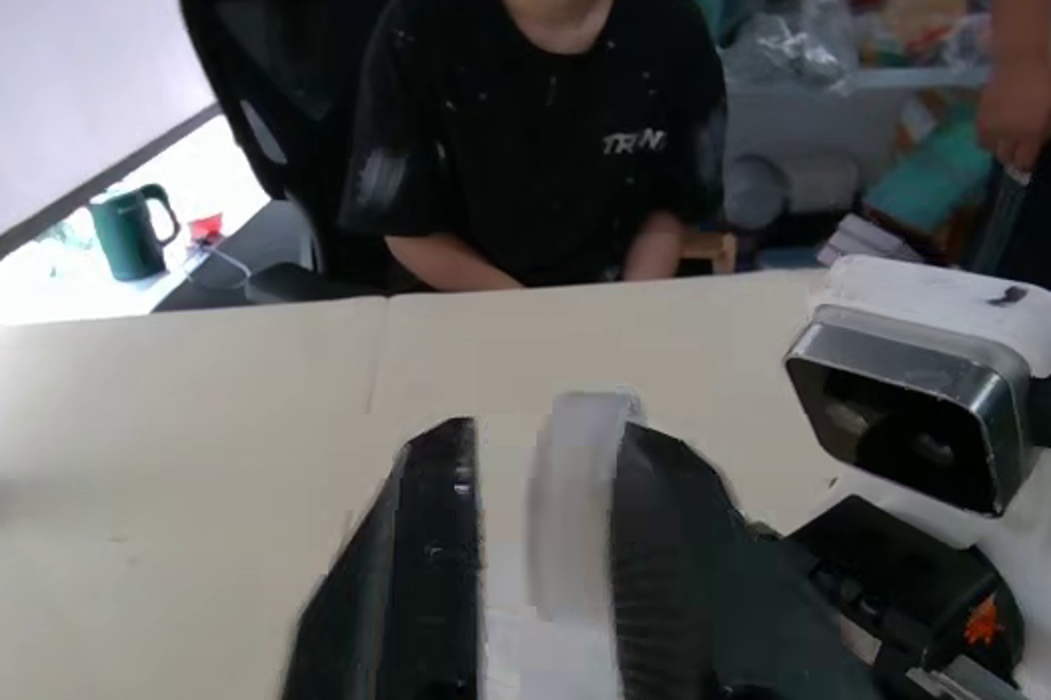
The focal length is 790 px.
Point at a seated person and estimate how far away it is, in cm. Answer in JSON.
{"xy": [557, 105], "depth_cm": 92.7}
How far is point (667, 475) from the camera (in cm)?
8.4
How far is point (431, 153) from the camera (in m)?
0.939
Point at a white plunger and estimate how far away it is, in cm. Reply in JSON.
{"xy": [577, 501], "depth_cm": 9.6}
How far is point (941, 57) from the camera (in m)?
1.373
